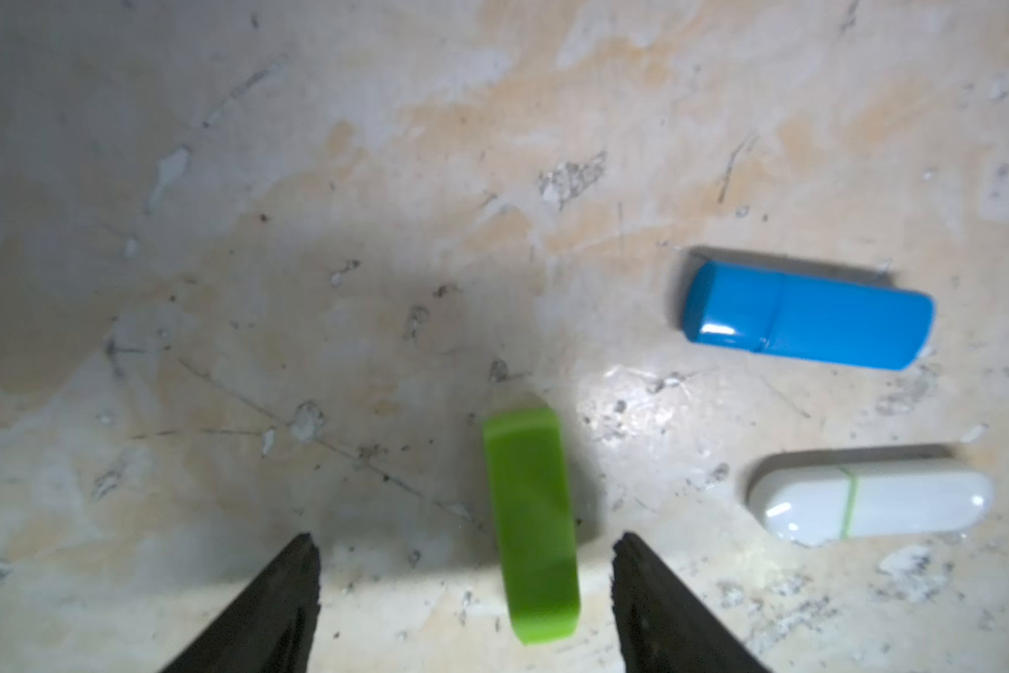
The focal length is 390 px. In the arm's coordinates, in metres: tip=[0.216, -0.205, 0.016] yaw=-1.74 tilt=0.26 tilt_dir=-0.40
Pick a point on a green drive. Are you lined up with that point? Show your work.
Green drive: at (533, 523)
Where the gripper would land: (480, 534)
Offset right in the picture ≈ 0.011 m
Offset up in the picture ≈ 0.012 m
Picture right, in the arm's axes = (cos(yaw), sin(yaw)) = (cos(-1.74), sin(-1.74)) = (-0.168, -0.986)
Picture up, in the arm's axes = (-sin(yaw), cos(yaw)) = (0.986, -0.168)
Move = offset right * picture right + offset up * picture up = 0.011 * (-0.168, -0.986) + 0.012 * (0.986, -0.168) = (0.010, -0.013) m
Goal = tip + move = (0.216, -0.205) + (0.010, -0.013) = (0.226, -0.218) m
Length of the move = sqrt(0.010^2 + (-0.013)^2) = 0.016 m
Lined up (within 0.02 m)? 0.016 < 0.02, so yes
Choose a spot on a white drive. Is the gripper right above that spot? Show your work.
White drive: at (868, 503)
Where the gripper would land: (480, 534)
Offset right in the picture ≈ 0.094 m
Offset up in the picture ≈ 0.009 m
Picture right, in the arm's axes = (cos(yaw), sin(yaw)) = (cos(-1.74), sin(-1.74)) = (-0.168, -0.986)
Picture up, in the arm's axes = (-sin(yaw), cos(yaw)) = (0.986, -0.168)
Move = offset right * picture right + offset up * picture up = 0.094 * (-0.168, -0.986) + 0.009 * (0.986, -0.168) = (-0.007, -0.094) m
Goal = tip + move = (0.216, -0.205) + (-0.007, -0.094) = (0.209, -0.299) m
Length of the move = sqrt((-0.007)^2 + (-0.094)^2) = 0.094 m
Lined up (within 0.02 m)? 0.094 >= 0.02, so no
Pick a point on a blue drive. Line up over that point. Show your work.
Blue drive: at (809, 319)
Where the gripper would land: (480, 534)
Offset right in the picture ≈ 0.069 m
Offset up in the picture ≈ 0.053 m
Picture right, in the arm's axes = (cos(yaw), sin(yaw)) = (cos(-1.74), sin(-1.74)) = (-0.168, -0.986)
Picture up, in the arm's axes = (-sin(yaw), cos(yaw)) = (0.986, -0.168)
Move = offset right * picture right + offset up * picture up = 0.069 * (-0.168, -0.986) + 0.053 * (0.986, -0.168) = (0.041, -0.077) m
Goal = tip + move = (0.216, -0.205) + (0.041, -0.077) = (0.257, -0.282) m
Length of the move = sqrt(0.041^2 + (-0.077)^2) = 0.087 m
Lined up to begin with (within 0.02 m)? 0.087 >= 0.02, so no
